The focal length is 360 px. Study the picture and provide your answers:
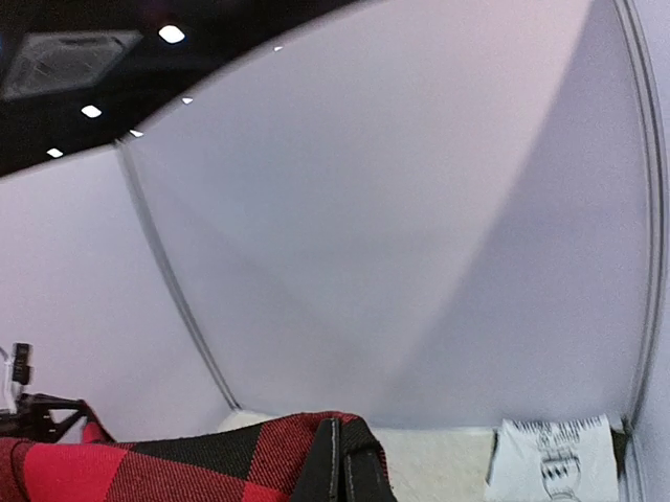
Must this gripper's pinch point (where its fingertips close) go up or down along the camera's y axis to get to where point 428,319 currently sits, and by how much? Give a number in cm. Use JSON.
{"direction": "down", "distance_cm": 8.9}

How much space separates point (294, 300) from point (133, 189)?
0.582 meters

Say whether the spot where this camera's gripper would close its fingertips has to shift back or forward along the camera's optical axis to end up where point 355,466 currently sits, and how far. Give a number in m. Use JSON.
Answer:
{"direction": "back", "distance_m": 0.025}

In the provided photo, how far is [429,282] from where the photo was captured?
669 mm

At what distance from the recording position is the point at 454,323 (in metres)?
0.679

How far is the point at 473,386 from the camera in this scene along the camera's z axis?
71.6 cm

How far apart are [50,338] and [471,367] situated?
98.1 centimetres

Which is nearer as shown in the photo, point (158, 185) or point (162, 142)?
point (162, 142)

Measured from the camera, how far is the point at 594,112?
16.92 inches

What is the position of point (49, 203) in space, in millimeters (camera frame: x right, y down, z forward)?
(-716, -116, 688)

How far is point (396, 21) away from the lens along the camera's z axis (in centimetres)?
50.2

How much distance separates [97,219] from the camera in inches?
32.10

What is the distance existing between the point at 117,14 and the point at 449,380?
294.8cm

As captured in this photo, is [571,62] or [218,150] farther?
[218,150]

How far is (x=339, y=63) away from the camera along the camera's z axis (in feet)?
1.870

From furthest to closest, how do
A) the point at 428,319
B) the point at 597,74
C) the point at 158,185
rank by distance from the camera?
the point at 158,185, the point at 428,319, the point at 597,74

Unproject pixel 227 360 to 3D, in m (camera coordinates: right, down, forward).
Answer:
(-0.342, 0.347, 1.051)

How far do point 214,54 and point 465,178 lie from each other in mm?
3147

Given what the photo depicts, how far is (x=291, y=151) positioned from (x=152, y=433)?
2.863 feet

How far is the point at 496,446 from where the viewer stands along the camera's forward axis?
66.7 cm

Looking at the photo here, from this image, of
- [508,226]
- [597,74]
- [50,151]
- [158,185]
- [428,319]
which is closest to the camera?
[597,74]

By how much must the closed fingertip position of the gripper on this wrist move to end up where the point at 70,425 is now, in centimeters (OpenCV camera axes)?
(-36.9, 19.0, 26.4)

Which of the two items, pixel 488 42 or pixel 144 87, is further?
pixel 144 87

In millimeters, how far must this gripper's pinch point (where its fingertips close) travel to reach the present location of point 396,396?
803

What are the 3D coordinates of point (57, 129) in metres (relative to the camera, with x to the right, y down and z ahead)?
(-2.637, -1.138, 2.518)

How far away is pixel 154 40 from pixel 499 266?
3.048 meters

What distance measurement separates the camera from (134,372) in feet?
2.788
